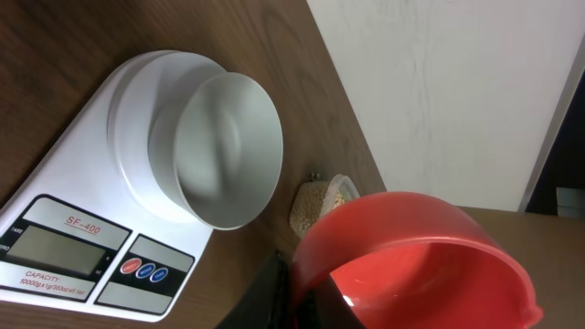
> For point (511,90) and point (199,128), how much farther from the camera is the first, in cm? Format: JSON
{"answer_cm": 24.3}
> How far away does point (12,292) sit from the point where this was shot, in cm? Format: JSON
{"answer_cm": 17.3}
> Give me the depth of point (526,210). (Unit: cm) Format: JSON
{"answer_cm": 82.2}
